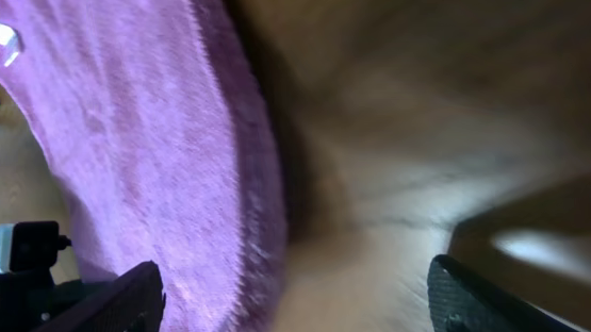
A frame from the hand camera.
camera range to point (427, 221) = 0.100m
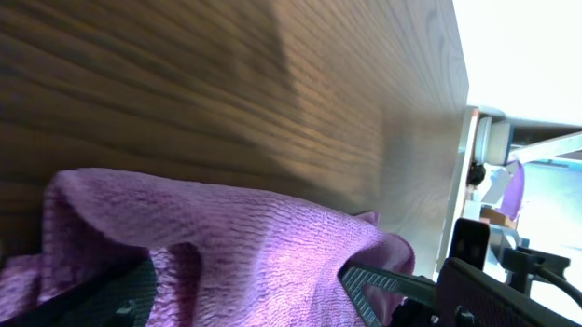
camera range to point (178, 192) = 0.097m
